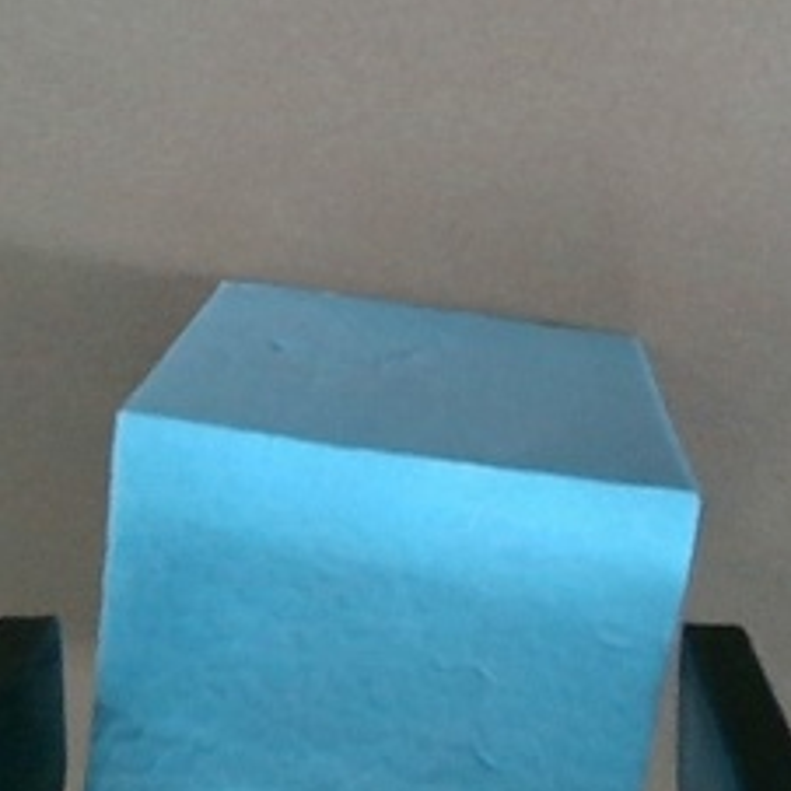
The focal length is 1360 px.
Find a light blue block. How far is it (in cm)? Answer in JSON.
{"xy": [407, 526], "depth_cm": 13.5}
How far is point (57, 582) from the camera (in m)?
0.202
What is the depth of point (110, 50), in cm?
18.8
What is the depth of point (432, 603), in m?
0.136
